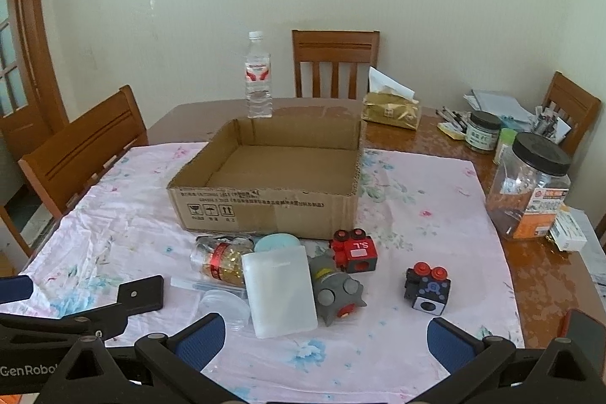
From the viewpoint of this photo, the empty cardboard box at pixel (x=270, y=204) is 372mm away.
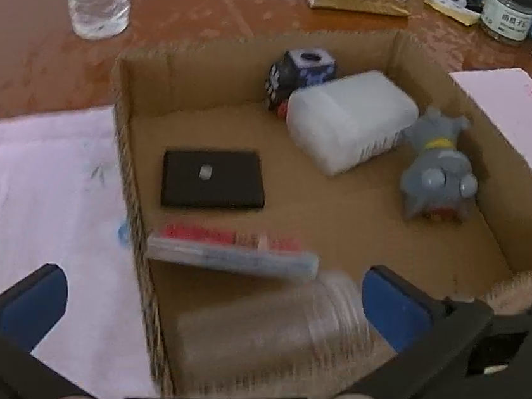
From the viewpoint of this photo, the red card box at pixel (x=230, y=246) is 262mm away.
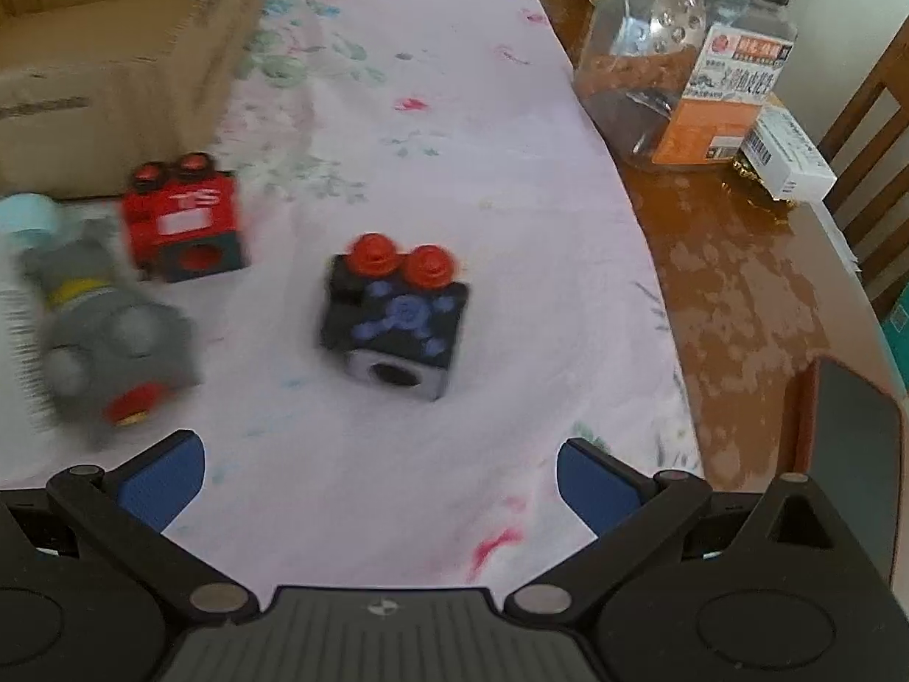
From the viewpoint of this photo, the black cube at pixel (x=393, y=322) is 180mm away.
